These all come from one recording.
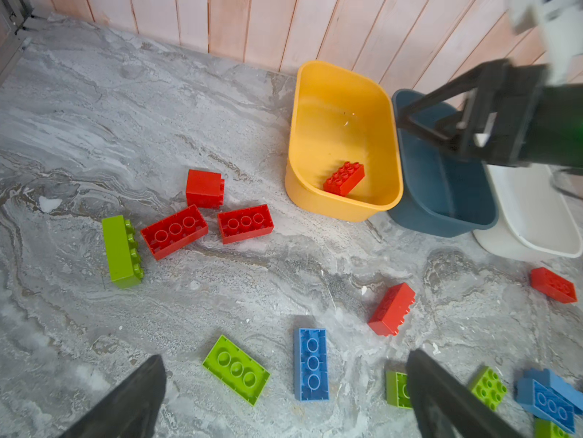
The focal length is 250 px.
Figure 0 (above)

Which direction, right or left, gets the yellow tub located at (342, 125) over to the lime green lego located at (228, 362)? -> left
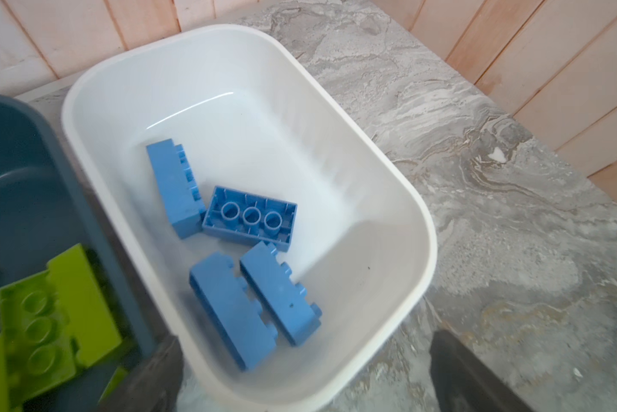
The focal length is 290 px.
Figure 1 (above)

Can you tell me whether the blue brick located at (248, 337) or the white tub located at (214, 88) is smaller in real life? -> blue brick
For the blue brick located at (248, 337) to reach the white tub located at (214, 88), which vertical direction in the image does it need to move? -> up
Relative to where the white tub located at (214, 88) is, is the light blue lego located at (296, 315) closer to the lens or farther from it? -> closer
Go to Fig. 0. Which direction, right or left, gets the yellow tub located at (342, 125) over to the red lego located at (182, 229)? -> left
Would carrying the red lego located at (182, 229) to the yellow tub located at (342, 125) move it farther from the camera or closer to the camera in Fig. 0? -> farther
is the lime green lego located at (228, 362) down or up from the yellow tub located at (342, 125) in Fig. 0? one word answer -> down
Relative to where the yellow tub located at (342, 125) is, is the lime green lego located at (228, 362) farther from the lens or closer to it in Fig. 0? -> closer
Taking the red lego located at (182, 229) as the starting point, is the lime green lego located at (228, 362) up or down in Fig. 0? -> down
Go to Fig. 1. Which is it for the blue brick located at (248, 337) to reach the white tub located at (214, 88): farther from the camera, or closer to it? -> farther
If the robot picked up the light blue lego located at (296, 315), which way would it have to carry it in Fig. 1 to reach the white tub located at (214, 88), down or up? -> up
